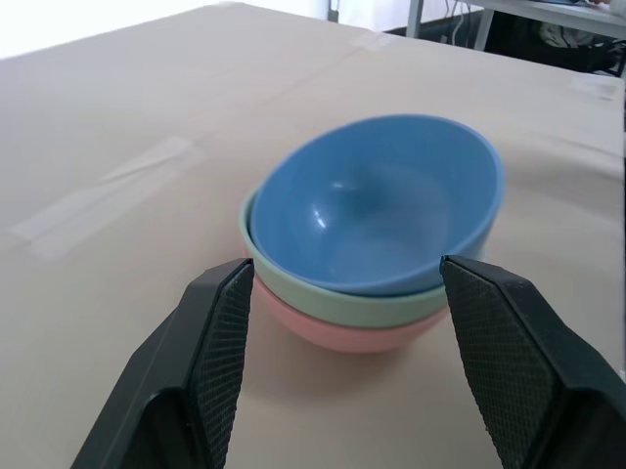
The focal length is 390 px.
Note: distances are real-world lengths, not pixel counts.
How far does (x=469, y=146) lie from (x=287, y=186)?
0.11 m

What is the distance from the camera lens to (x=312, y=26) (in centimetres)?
74.0

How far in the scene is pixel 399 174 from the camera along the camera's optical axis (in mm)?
253

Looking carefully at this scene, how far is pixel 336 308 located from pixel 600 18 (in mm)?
1314

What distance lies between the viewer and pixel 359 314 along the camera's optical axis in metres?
0.17

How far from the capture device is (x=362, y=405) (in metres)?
0.21

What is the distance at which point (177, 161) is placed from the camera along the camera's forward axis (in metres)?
0.38

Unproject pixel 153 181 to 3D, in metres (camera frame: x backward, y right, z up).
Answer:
(-0.357, -0.148, 0.051)

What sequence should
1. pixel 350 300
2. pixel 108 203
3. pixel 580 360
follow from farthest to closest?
1. pixel 108 203
2. pixel 350 300
3. pixel 580 360

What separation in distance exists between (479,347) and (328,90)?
486 mm

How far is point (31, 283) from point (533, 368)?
312mm

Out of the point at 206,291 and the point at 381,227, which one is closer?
the point at 206,291

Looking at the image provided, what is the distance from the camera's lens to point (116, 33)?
0.67m

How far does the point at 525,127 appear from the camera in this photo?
1.501ft

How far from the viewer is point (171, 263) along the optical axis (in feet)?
0.93

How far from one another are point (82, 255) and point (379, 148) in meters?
0.23

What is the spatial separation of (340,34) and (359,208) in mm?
568

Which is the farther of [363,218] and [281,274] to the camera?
[363,218]

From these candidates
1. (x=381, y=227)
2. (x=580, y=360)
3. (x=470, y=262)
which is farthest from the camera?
(x=381, y=227)

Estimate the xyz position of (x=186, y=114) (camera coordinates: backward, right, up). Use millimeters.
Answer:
(-453, -149, 143)

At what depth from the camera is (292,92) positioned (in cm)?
50.7

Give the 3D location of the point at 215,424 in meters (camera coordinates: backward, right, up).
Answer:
(-0.068, -0.017, -0.034)

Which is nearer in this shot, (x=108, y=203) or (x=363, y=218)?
(x=363, y=218)
